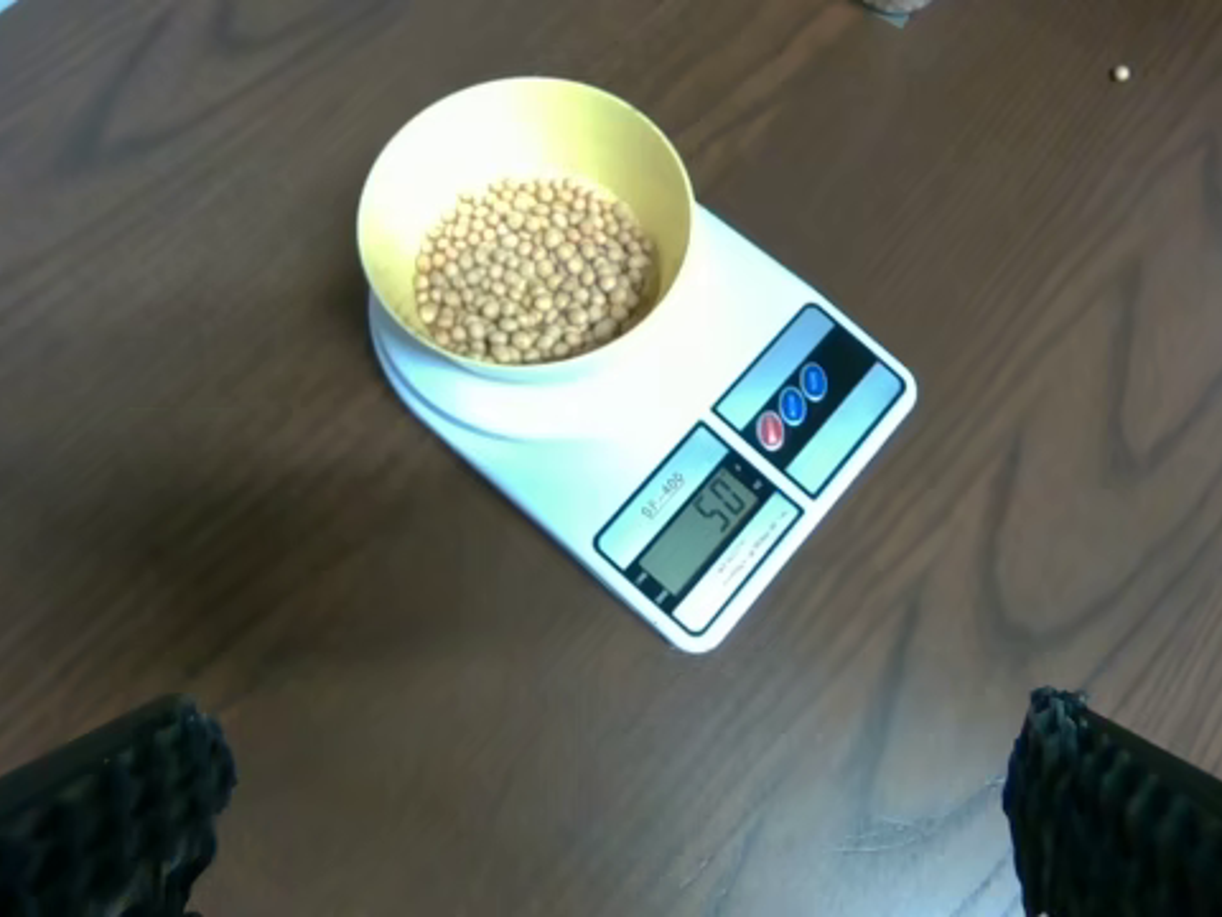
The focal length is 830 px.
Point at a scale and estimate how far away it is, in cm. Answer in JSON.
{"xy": [683, 457], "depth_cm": 32.8}
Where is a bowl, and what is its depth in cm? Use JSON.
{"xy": [530, 126], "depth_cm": 32.3}
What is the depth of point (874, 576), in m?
0.334
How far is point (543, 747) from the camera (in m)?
0.310
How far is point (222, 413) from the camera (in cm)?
35.2
